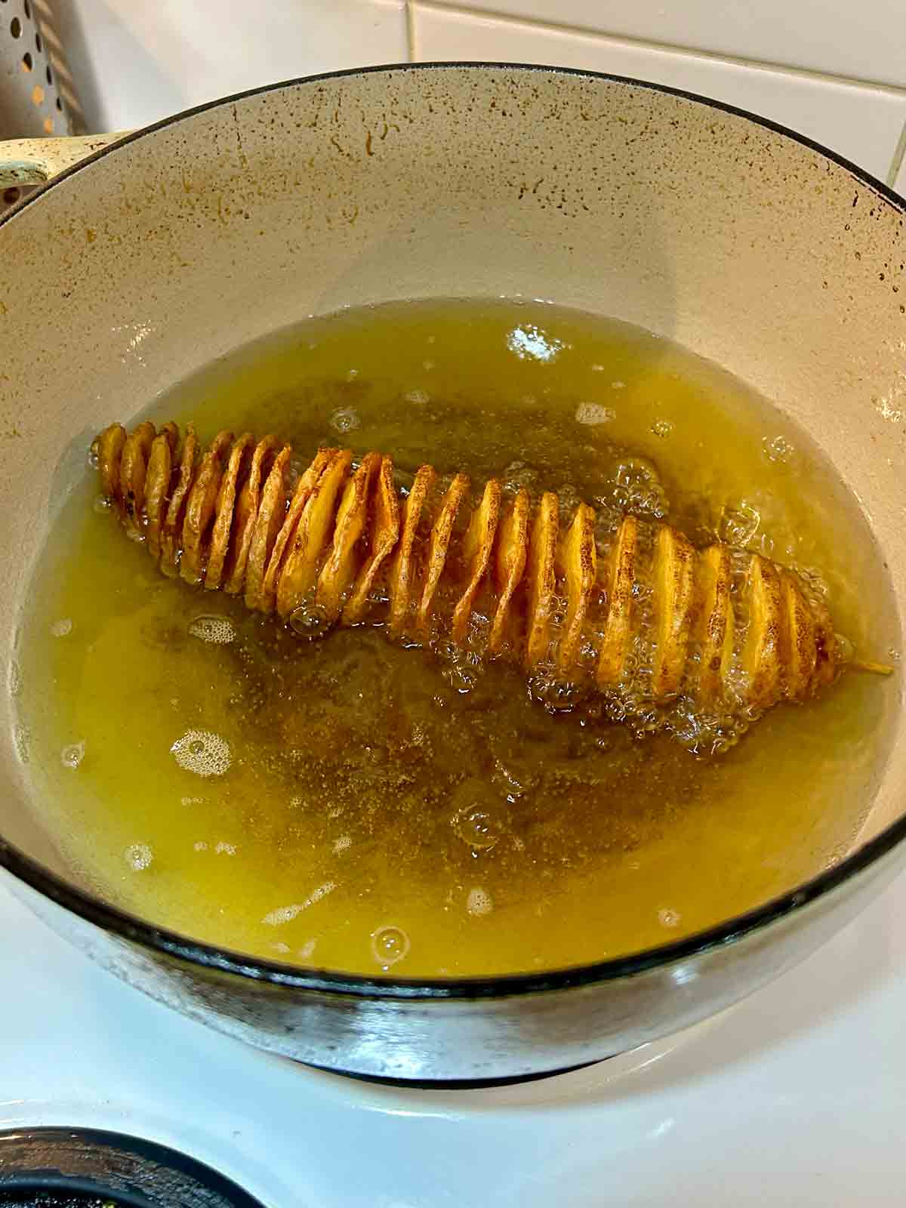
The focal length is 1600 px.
- the spiral cut potato z-depth (inches): 16
- the spiral cut potato long side (inches): 8
- the potato slice at pixel (541, 579) major axis length (inches): 2
